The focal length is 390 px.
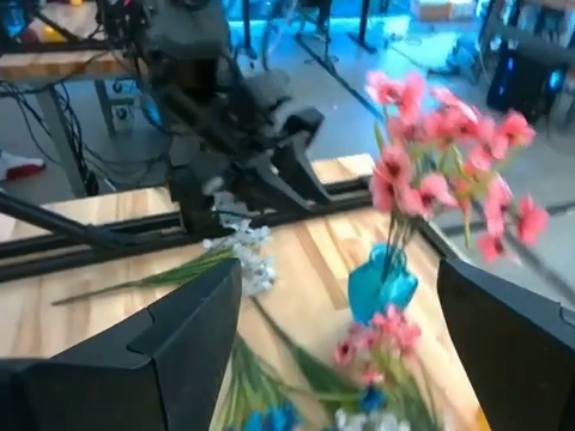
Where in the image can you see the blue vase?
(383, 285)

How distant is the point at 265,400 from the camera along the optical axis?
440mm

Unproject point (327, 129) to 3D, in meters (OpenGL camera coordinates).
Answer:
(0.298, 0.626, -2.823)

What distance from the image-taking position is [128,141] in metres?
2.592

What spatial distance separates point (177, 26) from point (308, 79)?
343.2 centimetres

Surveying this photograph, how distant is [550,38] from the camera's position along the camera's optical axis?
116.06 inches

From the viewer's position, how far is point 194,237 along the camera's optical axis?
66.8cm

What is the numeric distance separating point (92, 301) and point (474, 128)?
553 mm

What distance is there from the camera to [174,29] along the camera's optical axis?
1.127 feet

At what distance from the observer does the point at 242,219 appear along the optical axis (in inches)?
26.66

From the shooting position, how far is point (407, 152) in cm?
26.6

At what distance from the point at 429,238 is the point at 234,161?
44.4 cm

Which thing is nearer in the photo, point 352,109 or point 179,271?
point 179,271

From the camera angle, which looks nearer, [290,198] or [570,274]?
[290,198]

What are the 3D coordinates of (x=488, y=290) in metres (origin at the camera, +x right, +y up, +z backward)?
(0.043, -0.016, -0.081)

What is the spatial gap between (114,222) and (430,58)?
164.33 inches

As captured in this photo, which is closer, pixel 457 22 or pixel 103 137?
pixel 103 137

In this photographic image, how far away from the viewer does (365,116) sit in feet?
9.845
